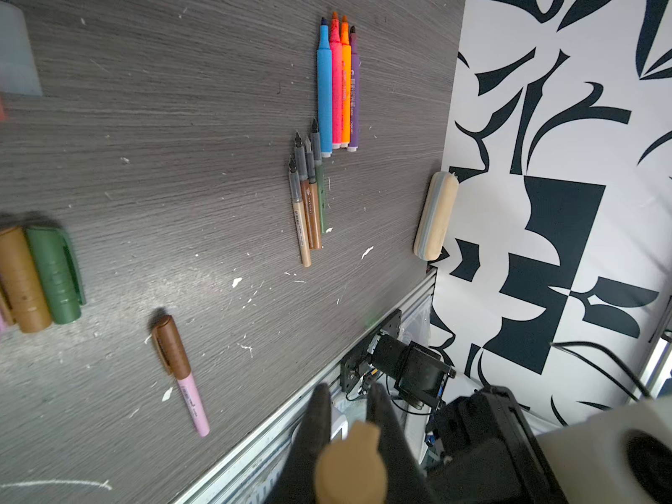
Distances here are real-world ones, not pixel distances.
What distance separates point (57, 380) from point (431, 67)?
586 millimetres

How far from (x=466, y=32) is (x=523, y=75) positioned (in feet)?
0.490

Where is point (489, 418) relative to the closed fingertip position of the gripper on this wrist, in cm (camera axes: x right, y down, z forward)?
(7.5, 3.1, 4.6)

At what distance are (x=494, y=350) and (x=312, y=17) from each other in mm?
776

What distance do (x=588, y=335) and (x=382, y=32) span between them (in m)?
0.680

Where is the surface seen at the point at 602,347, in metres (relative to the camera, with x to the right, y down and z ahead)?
(0.550, 0.185, 0.568)

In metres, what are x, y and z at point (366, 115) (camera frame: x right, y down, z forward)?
(0.042, -0.171, 0.370)

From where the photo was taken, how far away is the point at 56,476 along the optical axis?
0.212 m

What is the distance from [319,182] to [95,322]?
223 millimetres

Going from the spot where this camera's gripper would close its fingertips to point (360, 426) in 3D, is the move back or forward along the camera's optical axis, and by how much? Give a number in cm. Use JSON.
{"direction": "back", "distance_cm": 2.6}

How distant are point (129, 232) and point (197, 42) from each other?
137mm

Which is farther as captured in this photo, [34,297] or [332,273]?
[332,273]

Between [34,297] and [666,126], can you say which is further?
[666,126]

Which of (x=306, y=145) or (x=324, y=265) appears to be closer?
(x=306, y=145)

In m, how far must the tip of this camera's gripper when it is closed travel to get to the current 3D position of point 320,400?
0.015

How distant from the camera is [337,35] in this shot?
0.924 ft

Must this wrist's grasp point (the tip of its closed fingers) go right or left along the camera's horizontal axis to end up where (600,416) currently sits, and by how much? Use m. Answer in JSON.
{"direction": "right", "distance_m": 0.086}

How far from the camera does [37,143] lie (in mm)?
158

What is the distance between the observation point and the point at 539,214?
0.578 meters

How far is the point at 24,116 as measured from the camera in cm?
15.3

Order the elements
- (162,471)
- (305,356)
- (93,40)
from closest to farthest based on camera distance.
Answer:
(93,40), (162,471), (305,356)

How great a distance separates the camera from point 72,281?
0.590 feet

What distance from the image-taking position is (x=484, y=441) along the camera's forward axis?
132mm

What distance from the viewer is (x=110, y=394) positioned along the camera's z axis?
8.80 inches

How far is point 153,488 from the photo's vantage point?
0.275m

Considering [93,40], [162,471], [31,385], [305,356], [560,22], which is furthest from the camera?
[560,22]

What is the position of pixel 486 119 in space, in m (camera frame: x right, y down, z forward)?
(0.329, -0.270, 0.592)
